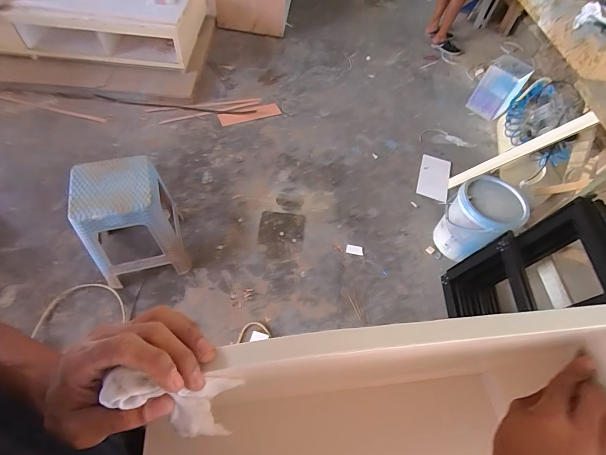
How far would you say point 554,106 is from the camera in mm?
1657

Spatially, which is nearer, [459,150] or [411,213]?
[411,213]

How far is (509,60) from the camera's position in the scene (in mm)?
2052

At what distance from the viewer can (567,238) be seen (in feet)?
3.79

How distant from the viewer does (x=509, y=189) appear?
1399 mm

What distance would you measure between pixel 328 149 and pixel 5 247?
1687mm

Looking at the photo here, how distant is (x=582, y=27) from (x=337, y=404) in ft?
6.54

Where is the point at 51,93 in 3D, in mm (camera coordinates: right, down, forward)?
(-1544, -823, 1986)

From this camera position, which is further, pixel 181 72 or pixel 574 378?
pixel 181 72

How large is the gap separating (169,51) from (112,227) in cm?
164.5

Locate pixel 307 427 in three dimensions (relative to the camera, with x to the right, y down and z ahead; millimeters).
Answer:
(7, 292, 472)

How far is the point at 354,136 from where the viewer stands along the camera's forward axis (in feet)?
6.82

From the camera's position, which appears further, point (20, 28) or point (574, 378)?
point (20, 28)

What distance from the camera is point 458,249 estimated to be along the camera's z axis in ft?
5.12

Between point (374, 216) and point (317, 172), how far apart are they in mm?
430

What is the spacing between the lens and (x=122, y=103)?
2077 millimetres

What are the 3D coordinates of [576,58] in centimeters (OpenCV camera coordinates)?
(130.2, -80.6, 154.2)

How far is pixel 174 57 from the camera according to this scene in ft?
7.41

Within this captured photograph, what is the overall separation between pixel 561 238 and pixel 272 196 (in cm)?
128.8

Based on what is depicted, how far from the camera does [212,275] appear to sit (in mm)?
1505

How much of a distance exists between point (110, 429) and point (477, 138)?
2381mm

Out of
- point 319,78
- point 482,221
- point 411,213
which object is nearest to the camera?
point 482,221

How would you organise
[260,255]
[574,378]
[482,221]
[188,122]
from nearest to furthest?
1. [574,378]
2. [482,221]
3. [260,255]
4. [188,122]
